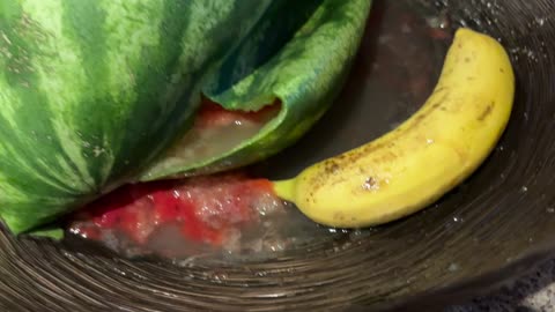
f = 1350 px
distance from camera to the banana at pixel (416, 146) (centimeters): 81.8
